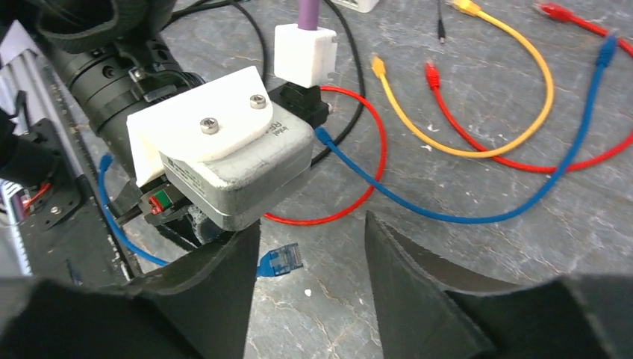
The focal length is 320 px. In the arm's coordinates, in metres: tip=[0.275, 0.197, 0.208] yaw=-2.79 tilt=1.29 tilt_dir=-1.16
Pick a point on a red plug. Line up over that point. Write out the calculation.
Red plug: at (431, 71)
Spot straight below the gripper: (312, 217)
Gap right in the picture ~ 0.099 m
Gap up in the picture ~ 0.221 m
Picture right, in the arm's axes = (cos(yaw), sin(yaw)) = (cos(-2.79), sin(-2.79)) = (-0.939, -0.344)
Picture up, in the arm's axes = (-sin(yaw), cos(yaw)) = (0.344, -0.939)
Move = gap right * picture right + gap up * picture up = 0.099 * (-0.939, -0.344) + 0.221 * (0.344, -0.939) = (-0.017, -0.242) m
Goal = tip + move = (0.275, 0.197) + (-0.017, -0.242) = (0.258, -0.045) m
Distance to move = sqrt((-0.017)**2 + (-0.242)**2) = 0.243 m
Lined up before the move (within 0.02 m)? 0.243 >= 0.02, so no
